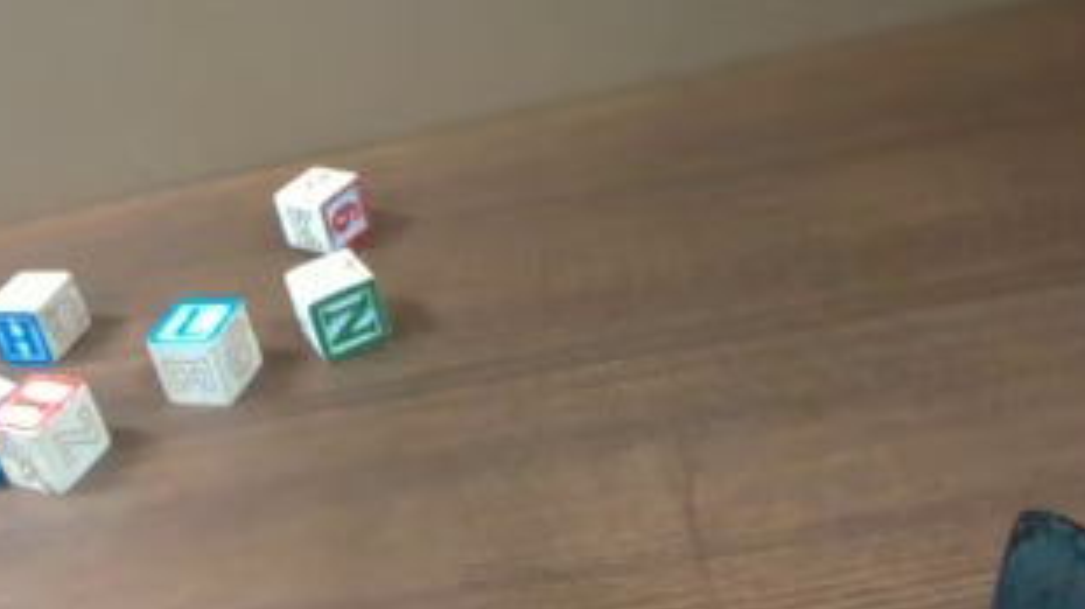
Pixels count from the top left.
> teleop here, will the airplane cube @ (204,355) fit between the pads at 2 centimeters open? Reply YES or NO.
NO
